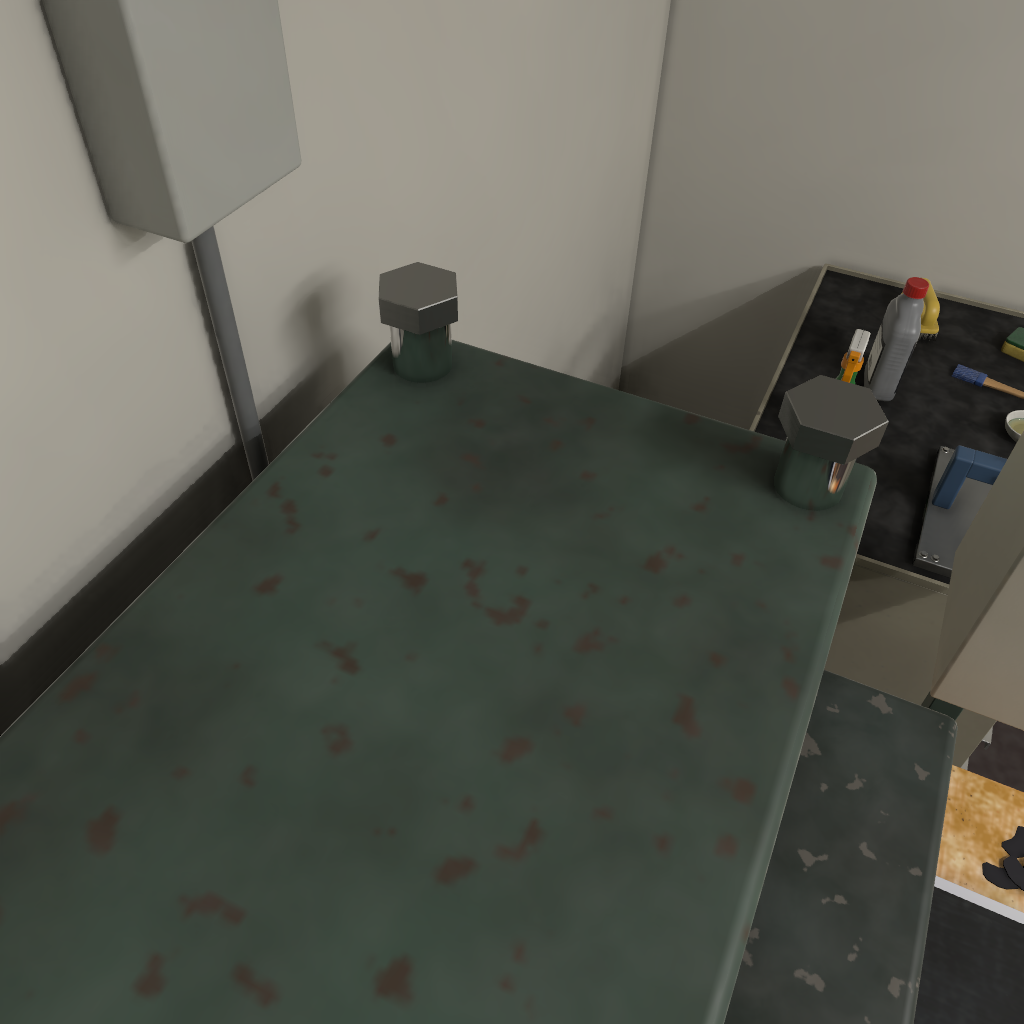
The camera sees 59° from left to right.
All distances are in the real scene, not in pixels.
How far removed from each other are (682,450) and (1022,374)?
49.67 inches

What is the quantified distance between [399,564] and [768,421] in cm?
109.0

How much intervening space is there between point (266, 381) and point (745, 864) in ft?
2.293

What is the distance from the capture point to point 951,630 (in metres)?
1.128

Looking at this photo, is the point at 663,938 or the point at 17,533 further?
the point at 17,533

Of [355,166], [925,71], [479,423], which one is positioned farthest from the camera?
[925,71]

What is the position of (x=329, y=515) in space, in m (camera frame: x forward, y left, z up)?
(0.822, 0.166, -0.003)

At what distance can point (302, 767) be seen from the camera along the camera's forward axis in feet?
2.126

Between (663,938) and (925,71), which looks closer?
(663,938)

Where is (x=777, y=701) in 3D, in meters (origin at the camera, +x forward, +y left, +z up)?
(0.695, -0.204, -0.146)

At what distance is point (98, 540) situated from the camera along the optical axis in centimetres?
84.3

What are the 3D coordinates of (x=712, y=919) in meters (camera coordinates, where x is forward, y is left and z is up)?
(0.581, -0.129, -0.262)

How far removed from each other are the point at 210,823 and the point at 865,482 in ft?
2.124

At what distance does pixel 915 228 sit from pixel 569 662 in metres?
1.653

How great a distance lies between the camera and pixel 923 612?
1.454 metres

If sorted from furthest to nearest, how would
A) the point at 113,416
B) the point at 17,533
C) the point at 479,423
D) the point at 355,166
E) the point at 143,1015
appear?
the point at 355,166, the point at 479,423, the point at 113,416, the point at 17,533, the point at 143,1015

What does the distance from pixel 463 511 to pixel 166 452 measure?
0.307m

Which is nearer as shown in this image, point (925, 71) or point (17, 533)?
point (17, 533)

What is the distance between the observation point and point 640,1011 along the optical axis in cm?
54.2

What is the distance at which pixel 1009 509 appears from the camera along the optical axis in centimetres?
105.0

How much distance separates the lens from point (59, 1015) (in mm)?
534

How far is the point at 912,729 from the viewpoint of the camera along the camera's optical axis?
0.852m

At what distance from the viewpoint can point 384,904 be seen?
0.583 meters
